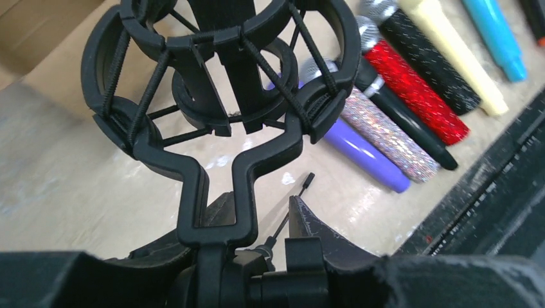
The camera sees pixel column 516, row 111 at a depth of forty-five centimetres.
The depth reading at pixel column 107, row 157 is thirty-five centimetres.
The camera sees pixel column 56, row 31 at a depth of thirty-six centimetres.
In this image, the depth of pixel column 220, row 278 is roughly seven centimetres.
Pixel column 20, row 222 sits thirty-three centimetres from the camera.
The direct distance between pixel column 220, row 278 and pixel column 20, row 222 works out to thirty-nine centimetres.
